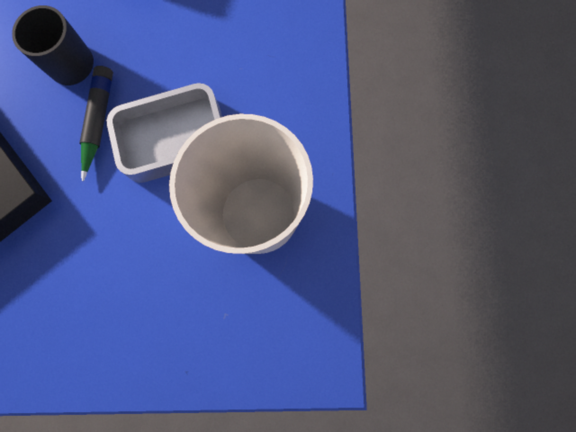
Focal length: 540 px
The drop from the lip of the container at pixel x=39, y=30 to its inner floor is 45 mm.
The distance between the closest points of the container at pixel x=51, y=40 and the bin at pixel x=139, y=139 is 47 mm.
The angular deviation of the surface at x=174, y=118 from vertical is 90 deg.
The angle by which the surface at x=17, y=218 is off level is 90 deg.
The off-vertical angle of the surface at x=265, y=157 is 8 deg.
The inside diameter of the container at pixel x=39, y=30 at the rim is 35 mm.
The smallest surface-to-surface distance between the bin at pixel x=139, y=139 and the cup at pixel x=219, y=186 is 19 mm.
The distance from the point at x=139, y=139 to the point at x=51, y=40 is 106 mm.
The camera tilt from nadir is 13 deg.
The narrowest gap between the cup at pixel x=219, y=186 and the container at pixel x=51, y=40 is 138 mm.
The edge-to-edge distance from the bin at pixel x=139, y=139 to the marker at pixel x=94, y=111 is 9 mm.
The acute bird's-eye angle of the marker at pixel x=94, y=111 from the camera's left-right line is 84 deg.
